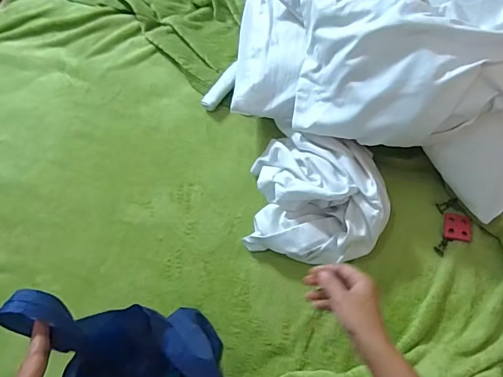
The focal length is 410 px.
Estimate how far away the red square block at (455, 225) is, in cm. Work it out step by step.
Edge pixels: (457, 212), (457, 241)
Real span ~ 5.6 cm
Span in pixels = 241 - 212 = 29 px
Depth = focal length * real span / span in pixels = 410 * 5.6 / 29 = 79.2 cm
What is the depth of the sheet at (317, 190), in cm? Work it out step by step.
Edge pixels: (255, 214), (390, 214)
Real span ~ 26.0 cm
Span in pixels = 390 - 255 = 135 px
Depth = focal length * real span / span in pixels = 410 * 26.0 / 135 = 79.0 cm
